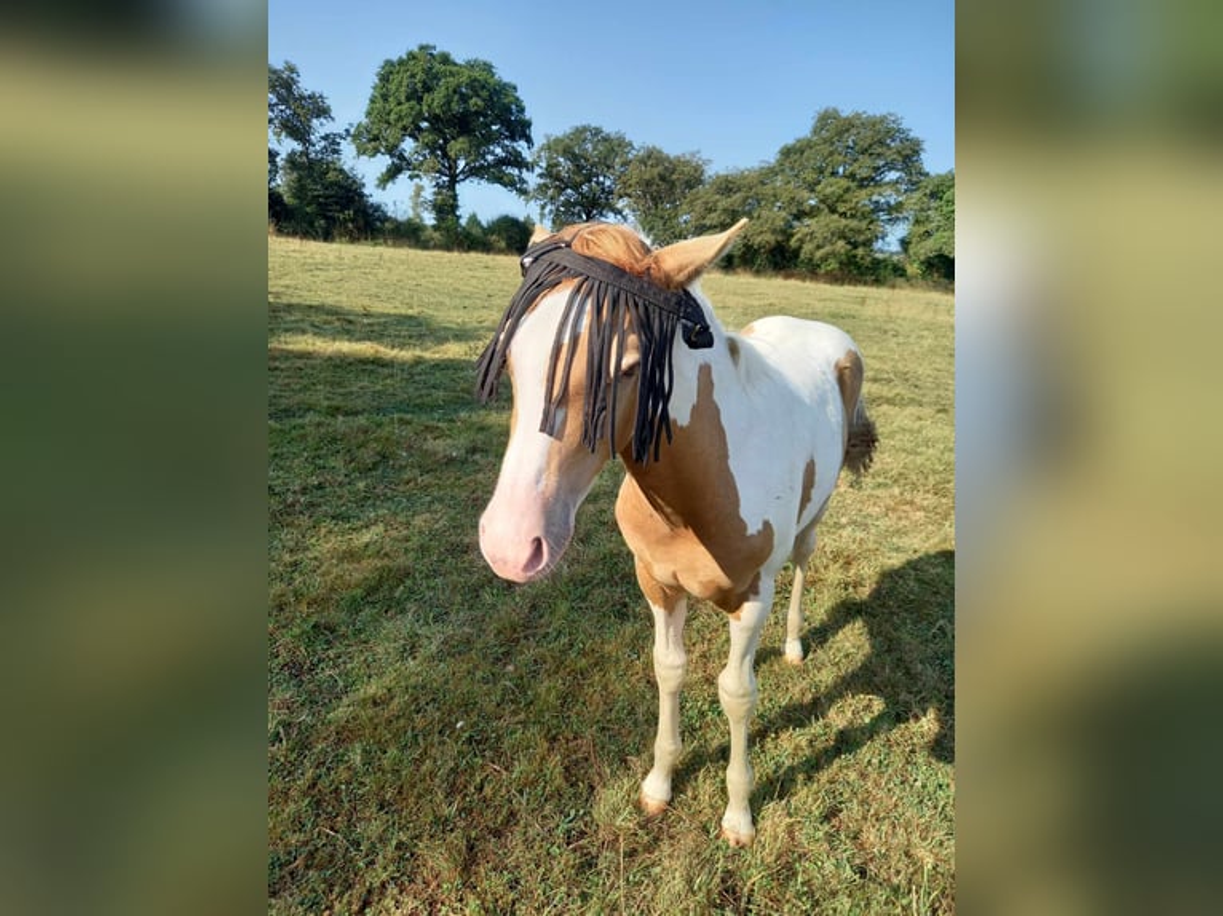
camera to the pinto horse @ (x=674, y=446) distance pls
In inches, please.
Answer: 56.6 inches, roughly.
